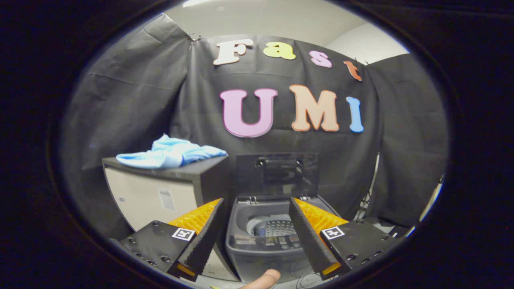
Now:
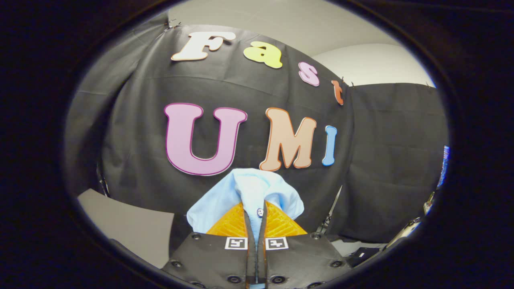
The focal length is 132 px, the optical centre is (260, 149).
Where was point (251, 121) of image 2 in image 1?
[281, 95]
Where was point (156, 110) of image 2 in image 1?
[213, 98]
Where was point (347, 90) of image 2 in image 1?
[364, 69]
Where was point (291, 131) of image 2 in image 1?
[314, 100]
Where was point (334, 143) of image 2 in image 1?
[359, 112]
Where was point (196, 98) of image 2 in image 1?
[240, 86]
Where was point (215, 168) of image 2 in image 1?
[260, 130]
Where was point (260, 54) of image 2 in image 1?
[276, 51]
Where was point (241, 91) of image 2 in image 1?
[271, 77]
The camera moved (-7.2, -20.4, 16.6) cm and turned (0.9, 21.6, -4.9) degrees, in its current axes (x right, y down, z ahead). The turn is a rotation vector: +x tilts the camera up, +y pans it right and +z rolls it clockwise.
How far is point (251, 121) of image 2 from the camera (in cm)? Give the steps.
Same point in image 1: (281, 95)
Lens distortion: too large to triangulate
Depth ≈ 54.0 cm
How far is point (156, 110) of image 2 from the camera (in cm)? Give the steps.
Same point in image 1: (213, 98)
Lens distortion: too large to triangulate
Depth ≈ 39.5 cm
